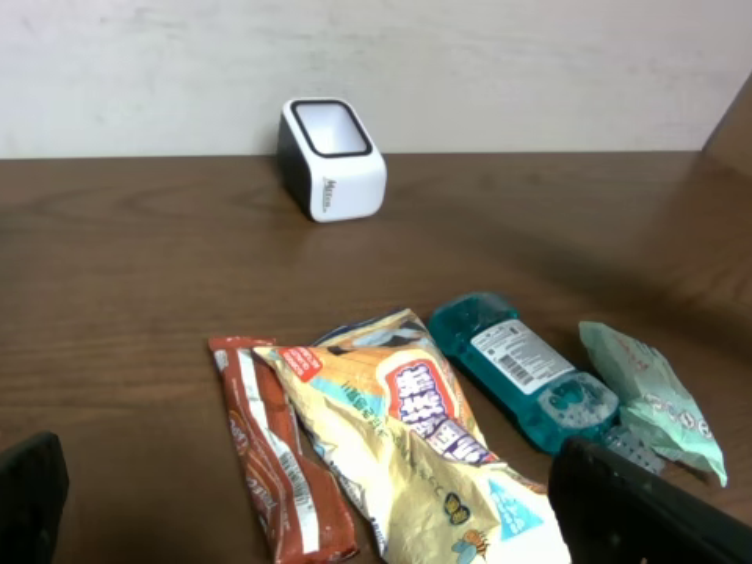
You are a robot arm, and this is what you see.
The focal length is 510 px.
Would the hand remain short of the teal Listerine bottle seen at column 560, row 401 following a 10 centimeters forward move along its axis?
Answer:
yes
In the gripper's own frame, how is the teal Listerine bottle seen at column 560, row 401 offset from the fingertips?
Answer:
right 16.9 centimeters; down 14.5 centimeters; forward 19.6 centimeters
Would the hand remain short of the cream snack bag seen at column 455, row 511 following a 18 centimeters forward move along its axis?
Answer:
no
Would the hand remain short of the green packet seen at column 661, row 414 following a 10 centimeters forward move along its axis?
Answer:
yes
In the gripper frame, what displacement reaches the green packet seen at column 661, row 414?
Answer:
right 23.8 centimeters; down 15.4 centimeters; forward 19.2 centimeters
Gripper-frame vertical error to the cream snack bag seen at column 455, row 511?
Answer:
down 13.7 centimeters
